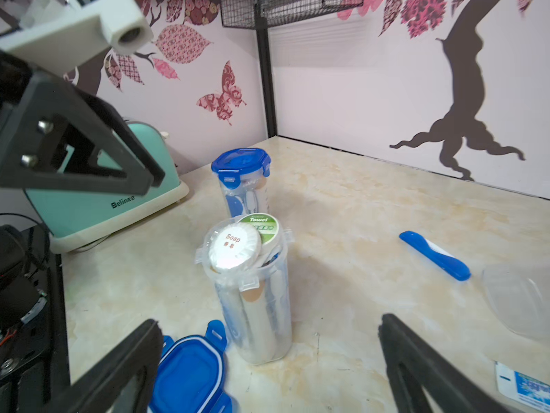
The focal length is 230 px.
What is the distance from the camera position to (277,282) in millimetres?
203

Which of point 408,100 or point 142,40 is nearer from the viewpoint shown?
point 142,40

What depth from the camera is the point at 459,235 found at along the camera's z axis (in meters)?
0.383

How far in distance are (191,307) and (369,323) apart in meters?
0.234

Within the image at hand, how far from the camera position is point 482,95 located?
47.4 cm

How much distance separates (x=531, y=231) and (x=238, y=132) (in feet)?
2.568

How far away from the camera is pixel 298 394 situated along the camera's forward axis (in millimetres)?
236

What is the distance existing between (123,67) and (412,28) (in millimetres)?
692

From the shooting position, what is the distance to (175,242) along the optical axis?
17.53 inches

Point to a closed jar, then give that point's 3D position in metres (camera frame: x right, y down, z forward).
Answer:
(241, 179), at (-0.049, -0.037, 0.328)

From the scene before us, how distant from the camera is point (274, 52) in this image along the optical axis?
0.800 metres

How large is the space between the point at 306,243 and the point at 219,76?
0.617 metres

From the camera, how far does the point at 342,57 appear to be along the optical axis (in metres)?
0.640

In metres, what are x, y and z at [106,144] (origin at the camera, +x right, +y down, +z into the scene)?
(-0.112, -0.038, 0.149)

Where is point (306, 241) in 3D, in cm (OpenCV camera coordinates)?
(5.3, 5.6, 40.7)

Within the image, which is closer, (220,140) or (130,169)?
(130,169)

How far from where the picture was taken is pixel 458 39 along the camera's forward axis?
0.465 meters

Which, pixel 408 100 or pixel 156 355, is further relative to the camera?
pixel 408 100
